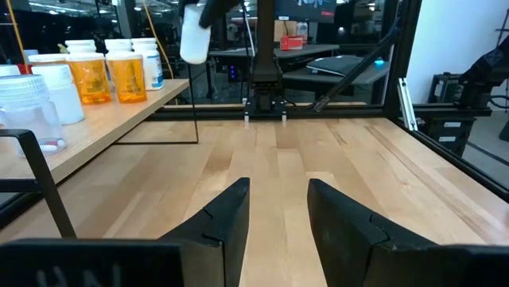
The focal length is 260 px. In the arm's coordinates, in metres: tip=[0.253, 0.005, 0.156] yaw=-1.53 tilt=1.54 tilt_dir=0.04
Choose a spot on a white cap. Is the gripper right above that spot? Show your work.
White cap: pixel (56, 72)
Spot straight below the gripper: below the image
Error right in the image ≈ -0.221 m
Error up in the image ≈ 0.179 m
Image right, in the arm's axes = (cos(yaw), sin(yaw)) = (cos(-1.53), sin(-1.53)) = (0.041, -0.999)
Image up, in the arm's axes = (-sin(yaw), cos(yaw)) = (0.999, 0.041)
Move = error right × image right + error up × image up = -0.221 × (0.041, -0.999) + 0.179 × (0.999, 0.041) = (0.170, 0.228) m
Target = tip + move = (0.253, 0.005) + (0.170, 0.228) = (0.423, 0.233) m
Distance to move = √(0.170² + 0.228²) = 0.284 m
Lined up (within 0.02 m)? 0.284 ≥ 0.02, so no
